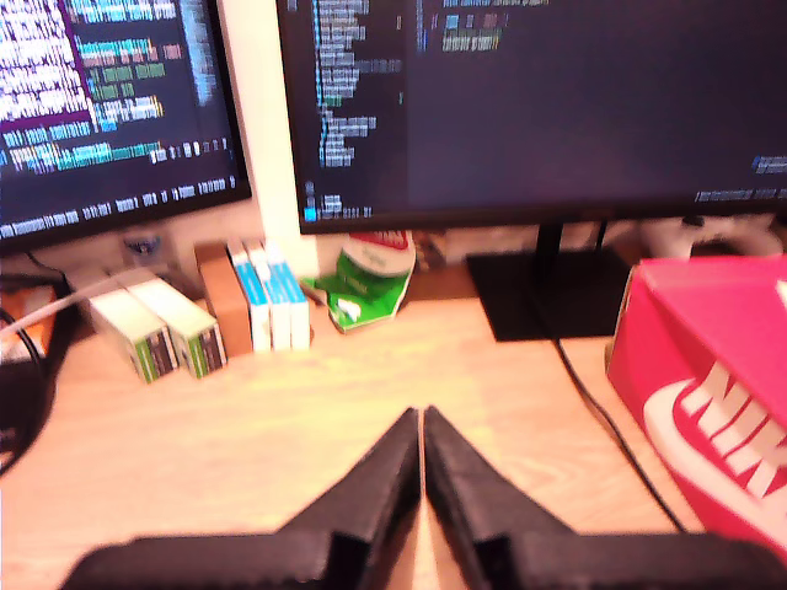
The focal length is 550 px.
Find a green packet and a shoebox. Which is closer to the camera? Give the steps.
Green packet: at (364, 289), depth ≈ 59.8 cm
Shoebox: at (707, 393), depth ≈ 36.2 cm
Depths: 36.2 < 59.8
Answer: shoebox
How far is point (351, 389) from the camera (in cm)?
48.7
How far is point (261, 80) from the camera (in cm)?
51.4
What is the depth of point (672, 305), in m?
0.392
